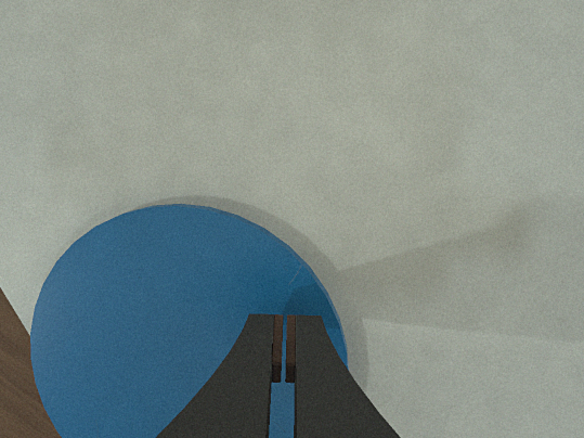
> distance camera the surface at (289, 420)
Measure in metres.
About 0.139 m.
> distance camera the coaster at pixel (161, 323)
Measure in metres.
About 0.138 m.
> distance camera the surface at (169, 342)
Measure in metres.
About 0.139 m.
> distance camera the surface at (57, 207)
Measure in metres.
About 0.140 m.
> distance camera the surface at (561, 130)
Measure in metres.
About 0.117 m.
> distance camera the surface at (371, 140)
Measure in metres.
About 0.124 m.
